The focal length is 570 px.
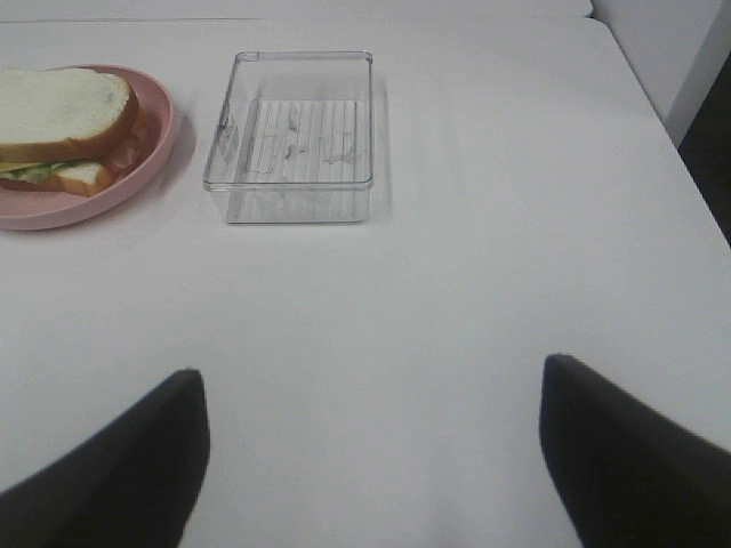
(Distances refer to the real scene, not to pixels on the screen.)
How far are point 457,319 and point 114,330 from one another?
9.69 inches

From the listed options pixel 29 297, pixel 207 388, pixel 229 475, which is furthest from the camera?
pixel 29 297

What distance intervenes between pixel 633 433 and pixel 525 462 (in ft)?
0.94

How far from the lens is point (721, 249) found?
0.45 metres

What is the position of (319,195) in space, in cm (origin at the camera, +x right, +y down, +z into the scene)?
(-3.7, -4.6, 45.1)

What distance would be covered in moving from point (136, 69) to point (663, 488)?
0.65 metres

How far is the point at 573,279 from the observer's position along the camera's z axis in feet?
1.43

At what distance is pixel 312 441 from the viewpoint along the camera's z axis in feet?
1.17

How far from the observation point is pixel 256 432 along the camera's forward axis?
14.22 inches

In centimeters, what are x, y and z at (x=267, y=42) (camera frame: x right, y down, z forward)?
(-11.1, -24.0, 65.3)

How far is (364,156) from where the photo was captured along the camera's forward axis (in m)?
0.53

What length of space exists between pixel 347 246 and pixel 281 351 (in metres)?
0.11

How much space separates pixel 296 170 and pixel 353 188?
96 mm

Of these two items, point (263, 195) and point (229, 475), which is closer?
point (229, 475)

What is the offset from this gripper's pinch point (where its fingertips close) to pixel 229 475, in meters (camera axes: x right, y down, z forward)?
(-0.082, 0.102, 0.224)

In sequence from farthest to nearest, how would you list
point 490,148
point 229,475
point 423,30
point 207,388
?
point 423,30
point 490,148
point 207,388
point 229,475

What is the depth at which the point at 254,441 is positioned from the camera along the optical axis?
357 mm

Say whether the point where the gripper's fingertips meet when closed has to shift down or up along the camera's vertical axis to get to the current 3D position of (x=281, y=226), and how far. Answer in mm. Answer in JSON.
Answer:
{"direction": "up", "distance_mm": 54}

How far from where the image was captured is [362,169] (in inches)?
20.35

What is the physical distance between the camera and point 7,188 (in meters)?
0.50

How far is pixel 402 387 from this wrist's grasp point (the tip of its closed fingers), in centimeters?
26.6

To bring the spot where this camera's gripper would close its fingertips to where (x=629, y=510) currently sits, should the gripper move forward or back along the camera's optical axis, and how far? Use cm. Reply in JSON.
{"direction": "back", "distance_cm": 3.4}

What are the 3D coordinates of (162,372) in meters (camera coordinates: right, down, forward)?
(-0.138, 0.081, 0.389)

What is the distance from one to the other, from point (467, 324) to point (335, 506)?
0.15 metres

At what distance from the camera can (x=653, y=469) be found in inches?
3.10

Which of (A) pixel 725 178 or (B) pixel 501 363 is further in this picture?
(A) pixel 725 178
